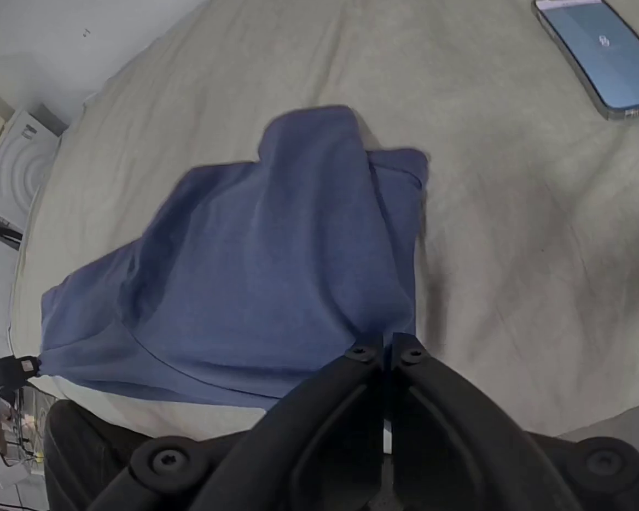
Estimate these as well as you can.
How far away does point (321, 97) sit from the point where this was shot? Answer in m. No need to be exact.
0.24 m
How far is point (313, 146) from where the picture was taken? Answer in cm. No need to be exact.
20 cm
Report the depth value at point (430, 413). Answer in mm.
68 mm
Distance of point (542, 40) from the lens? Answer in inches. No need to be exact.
6 in
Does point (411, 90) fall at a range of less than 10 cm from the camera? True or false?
false
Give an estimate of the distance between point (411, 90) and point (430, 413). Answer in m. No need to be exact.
0.20 m
